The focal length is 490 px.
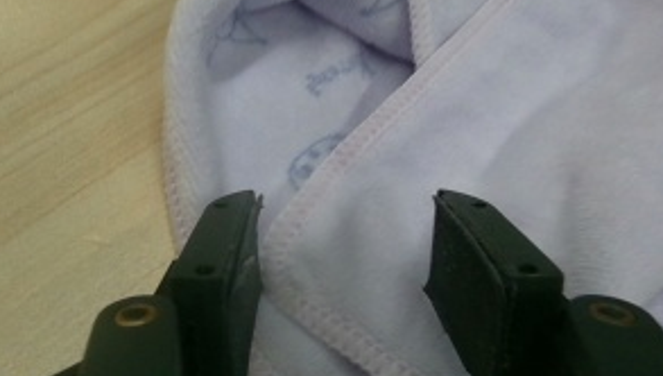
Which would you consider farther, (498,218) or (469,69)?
(469,69)

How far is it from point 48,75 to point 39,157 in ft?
0.079

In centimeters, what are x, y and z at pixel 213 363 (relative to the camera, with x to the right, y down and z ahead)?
(-1.7, 2.6, 7.0)

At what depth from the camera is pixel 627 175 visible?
0.502 feet

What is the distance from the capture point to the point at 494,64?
16.1 cm

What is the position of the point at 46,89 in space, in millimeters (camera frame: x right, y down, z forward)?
(-70, -24, 116)

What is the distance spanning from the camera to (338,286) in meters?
0.097

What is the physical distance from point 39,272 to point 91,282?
0.010 meters

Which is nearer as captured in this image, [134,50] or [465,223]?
[465,223]

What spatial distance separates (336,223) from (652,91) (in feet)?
0.457

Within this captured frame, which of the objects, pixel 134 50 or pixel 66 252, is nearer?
pixel 66 252

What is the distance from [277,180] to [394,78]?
63 millimetres

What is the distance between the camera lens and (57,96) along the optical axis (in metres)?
0.116

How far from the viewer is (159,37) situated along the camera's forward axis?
0.135m

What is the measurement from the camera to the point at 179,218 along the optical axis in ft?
0.357

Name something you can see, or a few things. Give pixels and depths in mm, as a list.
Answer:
- towel [553, 98]: 169 mm

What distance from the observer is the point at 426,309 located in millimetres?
99

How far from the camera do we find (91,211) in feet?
0.345
